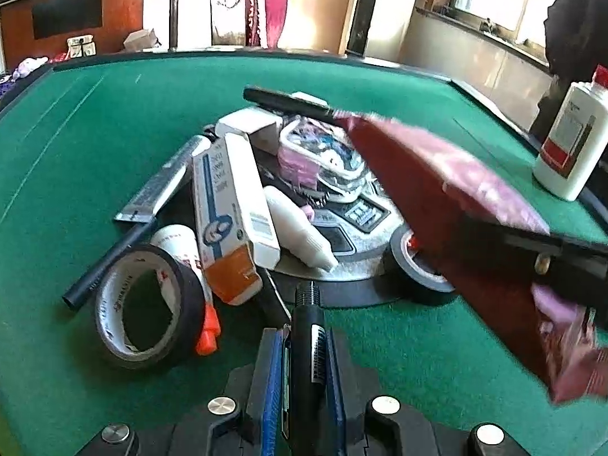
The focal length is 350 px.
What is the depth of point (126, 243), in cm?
19.3
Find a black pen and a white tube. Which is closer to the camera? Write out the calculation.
Black pen: pixel (309, 355), depth: about 11.2 cm
White tube: pixel (297, 225), depth: about 20.1 cm
Depths: 11.2 < 20.1
Closer to the camera: black pen
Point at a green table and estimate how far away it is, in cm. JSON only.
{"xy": [44, 186], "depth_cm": 23.2}
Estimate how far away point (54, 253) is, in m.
0.188
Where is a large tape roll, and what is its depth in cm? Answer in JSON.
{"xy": [140, 315], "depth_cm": 17.1}
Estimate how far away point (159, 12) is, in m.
1.582
